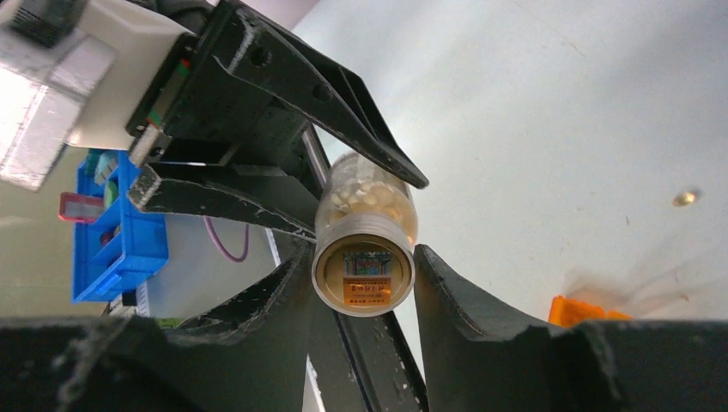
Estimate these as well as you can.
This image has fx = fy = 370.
<question>Given the surface at (134, 103) and the surface at (572, 181), return the one farther from the camera. Use a full sentence.</question>
<answer>Seen from the camera, of the surface at (134, 103) and the surface at (572, 181) the further one is the surface at (572, 181).</answer>
<question>Given the surface at (561, 197) and the surface at (469, 321), return the one farther from the camera. Use a full sentence.</question>
<answer>Seen from the camera, of the surface at (561, 197) and the surface at (469, 321) the further one is the surface at (561, 197).</answer>
<question>Given the surface at (397, 380) and the surface at (687, 125), return the one farther from the camera. Use a full sentence.</question>
<answer>Seen from the camera, of the surface at (397, 380) and the surface at (687, 125) the further one is the surface at (397, 380).</answer>
<question>Report the depth value at the surface at (148, 75). (in centimetres) Use a full sentence.</question>
<answer>The depth at the surface at (148, 75) is 13.9 cm.</answer>
<question>Estimate, in the real 3D scene, the distance from the surface at (148, 75) to the surface at (134, 103). (in centimetres) Use a full sentence.</question>
<answer>distance from the surface at (148, 75) to the surface at (134, 103) is roughly 1.4 cm</answer>
<question>Give an estimate of the distance between the surface at (397, 380) and the surface at (561, 197). (in centimetres) Use a full sentence.</question>
<answer>The Euclidean distance from the surface at (397, 380) to the surface at (561, 197) measures 25.1 cm.</answer>
